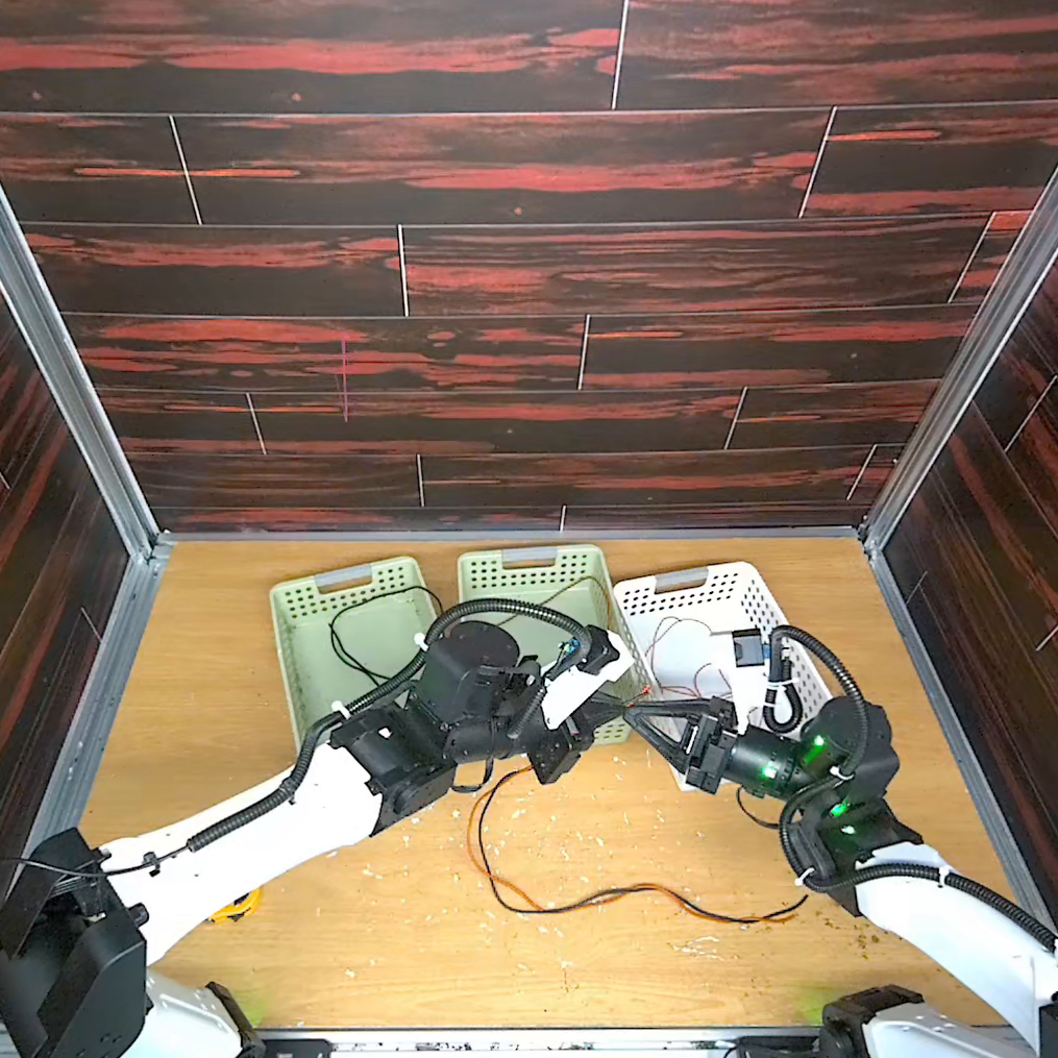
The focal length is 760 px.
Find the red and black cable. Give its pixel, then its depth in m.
(586, 576), 1.118 m
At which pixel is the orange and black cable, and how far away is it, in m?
(789, 910), 0.857 m
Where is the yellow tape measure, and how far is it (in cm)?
(244, 904), 84.9 cm
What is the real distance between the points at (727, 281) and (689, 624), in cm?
44.1
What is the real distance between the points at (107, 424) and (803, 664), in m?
1.010
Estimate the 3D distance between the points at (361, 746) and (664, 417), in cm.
70.5
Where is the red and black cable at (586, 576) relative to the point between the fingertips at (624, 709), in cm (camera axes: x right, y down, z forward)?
1.7, -14.5, 37.2
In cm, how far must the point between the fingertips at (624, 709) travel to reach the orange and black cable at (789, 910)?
33.6
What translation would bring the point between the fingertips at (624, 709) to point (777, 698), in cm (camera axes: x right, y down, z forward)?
13.0, -1.6, -4.6
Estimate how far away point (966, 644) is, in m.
1.036
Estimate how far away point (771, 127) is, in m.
0.784
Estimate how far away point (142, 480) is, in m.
1.174
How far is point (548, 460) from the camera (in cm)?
113.1
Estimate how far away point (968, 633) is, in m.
1.025
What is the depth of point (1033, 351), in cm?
90.5
